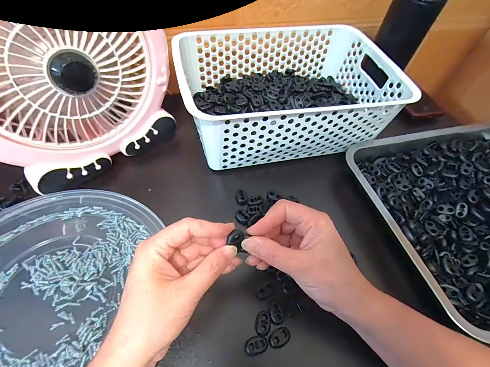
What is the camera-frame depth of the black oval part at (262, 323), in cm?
25.7
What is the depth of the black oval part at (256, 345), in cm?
24.6
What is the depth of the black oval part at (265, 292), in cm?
27.7
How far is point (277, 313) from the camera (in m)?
0.261
